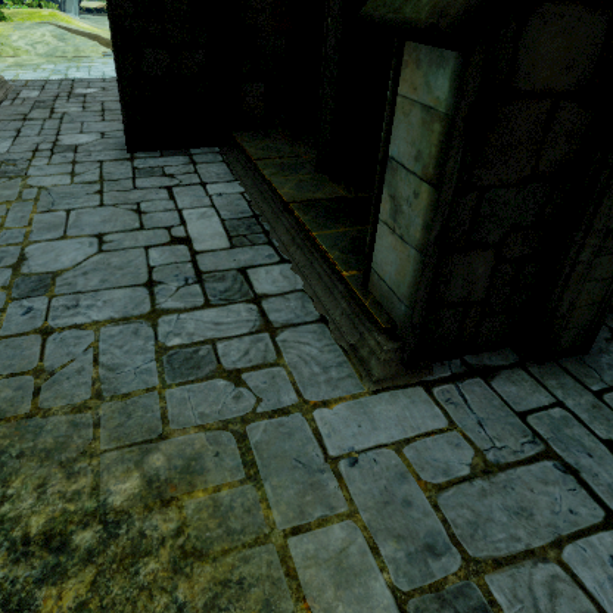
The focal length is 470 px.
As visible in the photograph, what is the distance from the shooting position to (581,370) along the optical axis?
13.0 feet

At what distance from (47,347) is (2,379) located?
41cm

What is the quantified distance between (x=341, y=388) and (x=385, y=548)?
3.81ft

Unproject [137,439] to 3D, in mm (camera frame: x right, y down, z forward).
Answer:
(-1117, 859, 3113)

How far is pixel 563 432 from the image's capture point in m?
3.45

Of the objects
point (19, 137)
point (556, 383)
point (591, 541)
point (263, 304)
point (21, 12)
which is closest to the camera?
point (591, 541)

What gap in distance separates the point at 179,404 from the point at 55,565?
3.84 feet

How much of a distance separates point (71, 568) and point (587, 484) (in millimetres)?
2998

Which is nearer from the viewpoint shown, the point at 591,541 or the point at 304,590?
the point at 304,590

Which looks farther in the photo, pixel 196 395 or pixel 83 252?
pixel 83 252

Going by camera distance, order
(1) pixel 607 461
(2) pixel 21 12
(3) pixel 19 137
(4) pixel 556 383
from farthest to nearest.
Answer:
1. (2) pixel 21 12
2. (3) pixel 19 137
3. (4) pixel 556 383
4. (1) pixel 607 461

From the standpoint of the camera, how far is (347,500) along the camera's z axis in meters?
2.91

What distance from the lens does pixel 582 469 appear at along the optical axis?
322 cm

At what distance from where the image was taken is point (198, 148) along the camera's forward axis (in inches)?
314

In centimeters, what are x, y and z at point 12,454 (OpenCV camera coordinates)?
(-186, 92, 295)

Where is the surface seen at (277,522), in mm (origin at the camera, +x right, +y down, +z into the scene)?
(-176, 1195, 2775)

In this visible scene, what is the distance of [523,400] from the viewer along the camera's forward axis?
3668mm

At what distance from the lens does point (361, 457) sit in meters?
3.17

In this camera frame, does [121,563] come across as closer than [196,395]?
Yes

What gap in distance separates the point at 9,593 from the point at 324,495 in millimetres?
1683

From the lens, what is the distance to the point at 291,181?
6.05 meters

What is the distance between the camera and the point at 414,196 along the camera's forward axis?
3280 mm

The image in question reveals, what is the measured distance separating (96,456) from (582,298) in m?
3.59
